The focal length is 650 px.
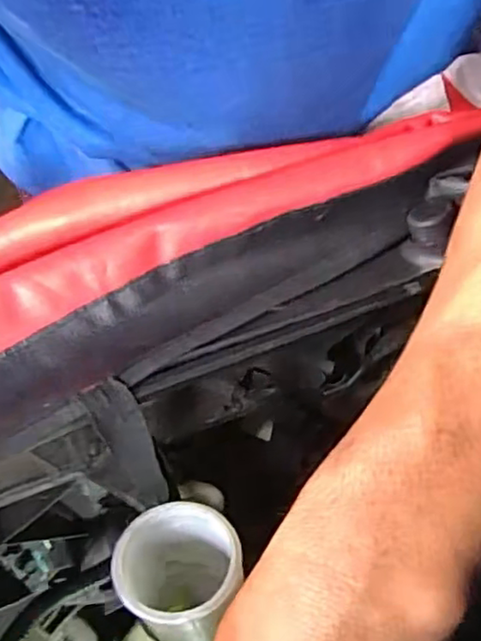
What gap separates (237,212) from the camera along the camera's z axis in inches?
11.48

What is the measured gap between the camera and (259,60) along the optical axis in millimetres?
275

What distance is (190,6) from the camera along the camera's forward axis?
0.245m

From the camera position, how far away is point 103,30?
261mm

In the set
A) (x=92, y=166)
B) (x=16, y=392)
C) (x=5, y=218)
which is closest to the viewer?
(x=16, y=392)

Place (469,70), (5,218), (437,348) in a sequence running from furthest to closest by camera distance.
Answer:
(469,70) > (5,218) > (437,348)

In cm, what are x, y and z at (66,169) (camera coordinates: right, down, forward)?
(-11.3, -9.4, 46.0)

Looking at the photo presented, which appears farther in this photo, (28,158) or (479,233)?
(28,158)

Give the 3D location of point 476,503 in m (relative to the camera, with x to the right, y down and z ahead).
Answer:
(0.065, 0.050, 0.169)

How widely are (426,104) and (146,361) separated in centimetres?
22.7

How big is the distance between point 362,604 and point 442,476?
0.137 feet

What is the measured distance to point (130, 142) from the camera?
37.7cm

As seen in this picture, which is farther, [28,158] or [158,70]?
[28,158]

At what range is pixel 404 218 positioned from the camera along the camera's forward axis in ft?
1.098

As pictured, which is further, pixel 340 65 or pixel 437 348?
pixel 340 65

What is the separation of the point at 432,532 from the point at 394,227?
0.198m

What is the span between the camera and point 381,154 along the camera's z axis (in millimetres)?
303

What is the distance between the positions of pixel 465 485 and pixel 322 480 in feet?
0.132

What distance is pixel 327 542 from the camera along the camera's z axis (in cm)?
17.1

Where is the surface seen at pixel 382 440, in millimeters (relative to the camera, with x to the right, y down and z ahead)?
(40, 34, 179)

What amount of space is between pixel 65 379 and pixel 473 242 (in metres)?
0.160

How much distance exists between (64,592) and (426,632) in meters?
0.212

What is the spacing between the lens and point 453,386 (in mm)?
178
